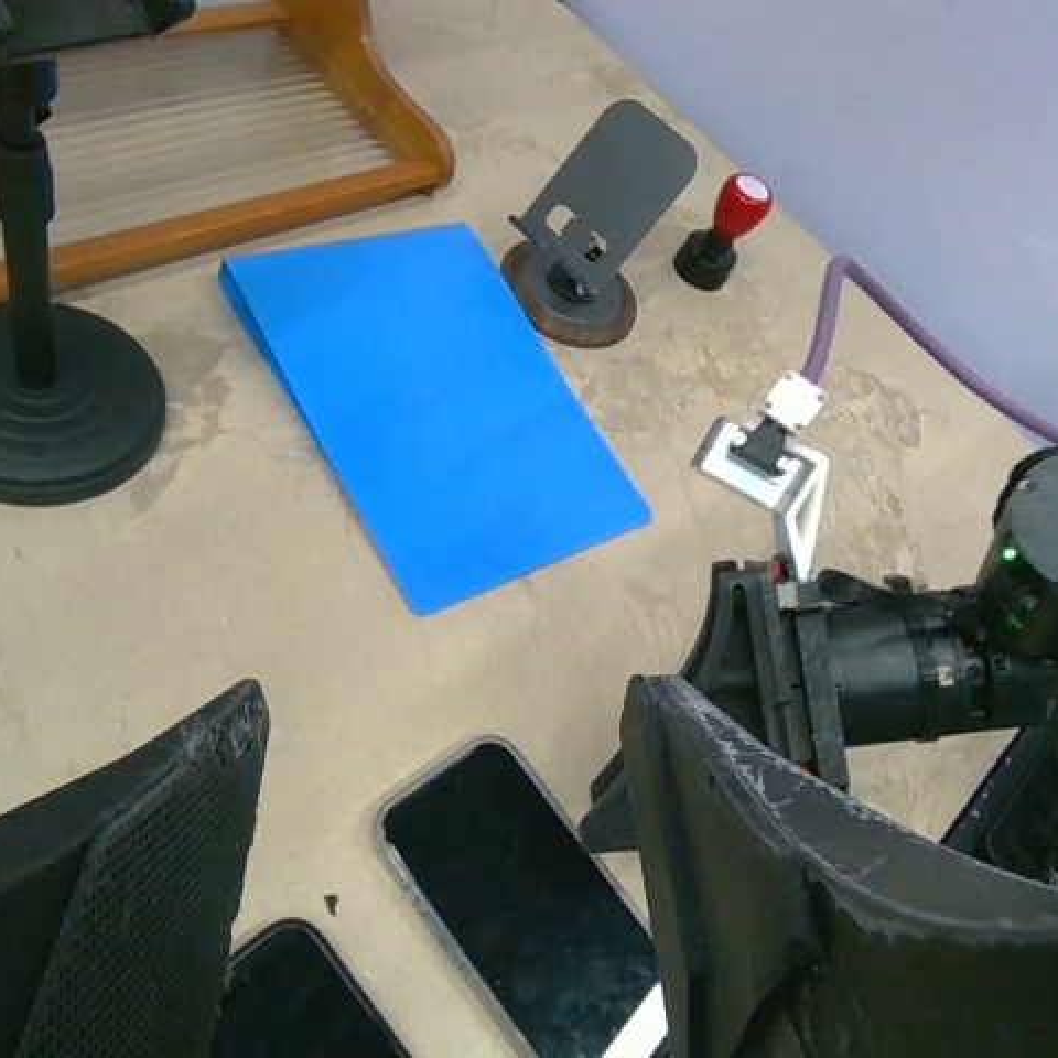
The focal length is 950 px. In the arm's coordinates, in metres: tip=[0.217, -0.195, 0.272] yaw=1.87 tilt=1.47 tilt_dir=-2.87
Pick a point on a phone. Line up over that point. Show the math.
Phone: at (543, 931)
Spot straight below the gripper: (276, 998)
Error right in the image ≈ 0.103 m
Error up in the image ≈ 0.032 m
Image right, in the arm's axes = (cos(yaw), sin(yaw)) = (cos(1.87), sin(1.87)) = (-0.295, 0.956)
Image up, in the arm's axes = (-sin(yaw), cos(yaw)) = (-0.956, -0.295)
Move = error right × image right + error up × image up = 0.103 × (-0.295, 0.956) + 0.032 × (-0.956, -0.295) = (-0.061, 0.089) m
New position = tip + move = (0.217, -0.195) + (-0.061, 0.089) = (0.156, -0.106) m
Length of the move = √((-0.061)² + 0.089²) = 0.108 m
Lined up to begin with (within 0.02 m)? 0.108 ≥ 0.02, so no
